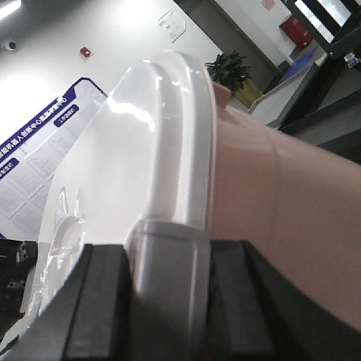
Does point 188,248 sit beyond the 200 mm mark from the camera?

No

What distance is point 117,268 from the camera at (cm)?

8.9 cm

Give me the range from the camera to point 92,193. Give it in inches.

6.9 in

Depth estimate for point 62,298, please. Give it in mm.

82 mm

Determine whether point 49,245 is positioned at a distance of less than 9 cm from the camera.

No

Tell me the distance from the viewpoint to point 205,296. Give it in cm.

9.3 cm

